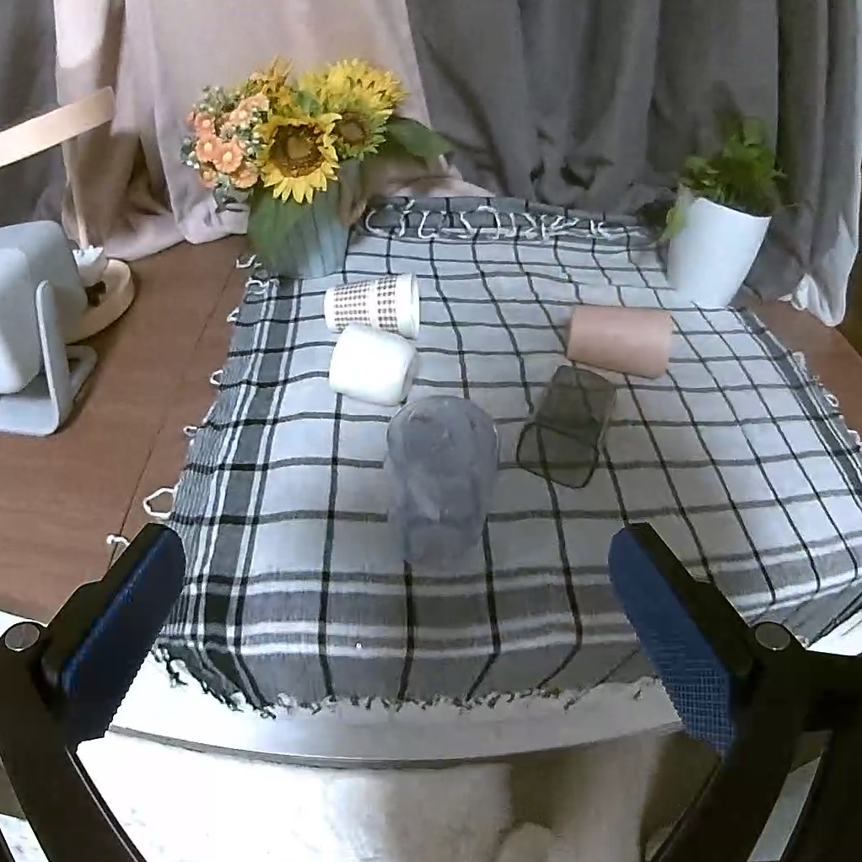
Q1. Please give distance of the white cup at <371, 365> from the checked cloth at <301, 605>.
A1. 209 millimetres

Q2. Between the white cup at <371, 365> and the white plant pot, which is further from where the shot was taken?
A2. the white plant pot

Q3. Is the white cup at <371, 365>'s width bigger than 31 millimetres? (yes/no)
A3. yes

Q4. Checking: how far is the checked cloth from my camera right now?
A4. 331 millimetres

